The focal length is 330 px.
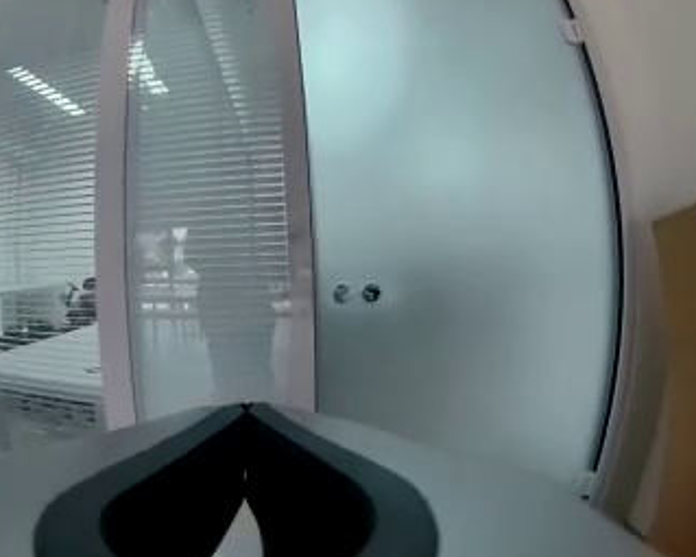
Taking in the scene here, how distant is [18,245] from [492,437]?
4.159 ft

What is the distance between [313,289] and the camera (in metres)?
0.676

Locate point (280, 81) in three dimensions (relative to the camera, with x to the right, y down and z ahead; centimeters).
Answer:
(-12.8, -42.0, 62.2)

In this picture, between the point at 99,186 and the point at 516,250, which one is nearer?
the point at 99,186

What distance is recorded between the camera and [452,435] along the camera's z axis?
2.573ft

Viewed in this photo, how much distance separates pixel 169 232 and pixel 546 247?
2.849ft

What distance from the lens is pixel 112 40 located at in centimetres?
52.8

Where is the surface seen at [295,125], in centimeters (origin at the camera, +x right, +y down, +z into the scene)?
(-9.8, -31.7, 63.5)

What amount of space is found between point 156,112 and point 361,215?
508 millimetres

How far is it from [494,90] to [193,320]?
881 mm

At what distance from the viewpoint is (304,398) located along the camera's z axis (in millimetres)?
678

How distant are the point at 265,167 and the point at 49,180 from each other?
0.529 meters

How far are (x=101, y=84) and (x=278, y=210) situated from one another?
1.731ft

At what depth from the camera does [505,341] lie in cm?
78.4

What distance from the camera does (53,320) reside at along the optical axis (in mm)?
575

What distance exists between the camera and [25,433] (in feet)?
1.912

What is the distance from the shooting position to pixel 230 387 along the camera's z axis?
2.146 feet

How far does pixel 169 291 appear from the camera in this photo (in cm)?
61.7

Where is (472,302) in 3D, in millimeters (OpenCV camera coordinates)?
(282, 56, 762)
